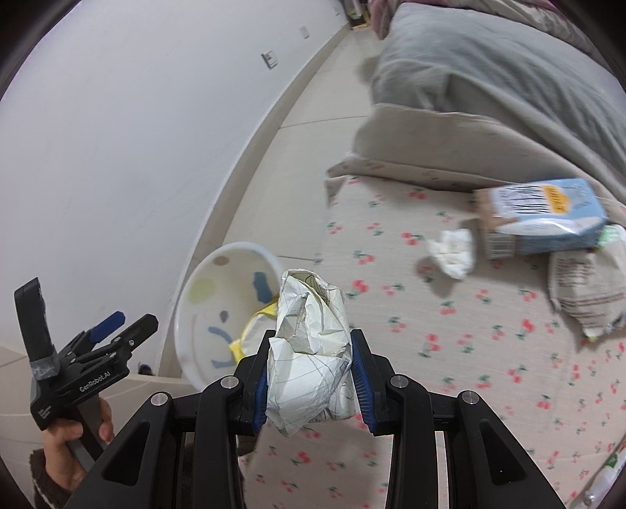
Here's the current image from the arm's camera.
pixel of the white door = not visible
far object the white tissue wad at column 452, row 247 vs the spot at column 187, row 360 = the spot at column 187, row 360
pixel of the cherry-print sheet = column 430, row 352
distance from camera to the bin = 32cm
